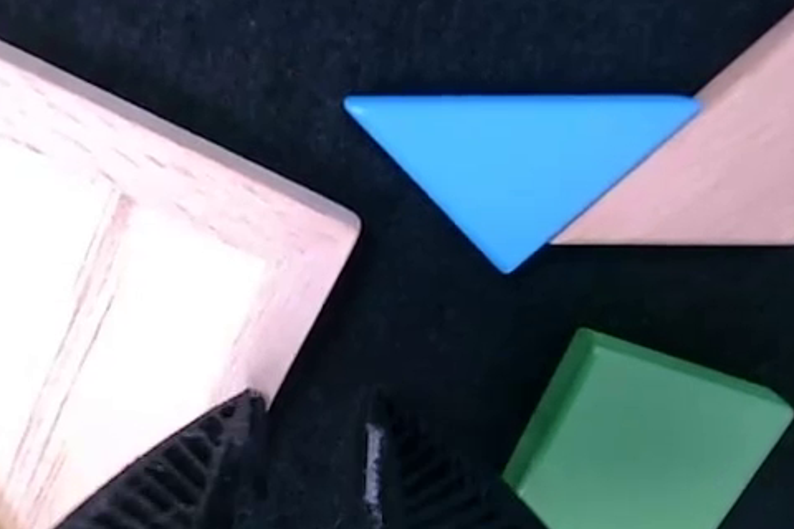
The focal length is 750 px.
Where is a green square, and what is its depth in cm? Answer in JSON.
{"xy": [644, 442], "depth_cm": 12.0}
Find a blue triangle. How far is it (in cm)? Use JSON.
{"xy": [511, 166], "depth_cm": 10.6}
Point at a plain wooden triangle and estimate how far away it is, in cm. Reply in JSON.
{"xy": [731, 181], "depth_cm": 10.5}
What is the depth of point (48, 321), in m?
0.127
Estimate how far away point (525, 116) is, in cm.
10.3
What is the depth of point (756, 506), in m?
0.136
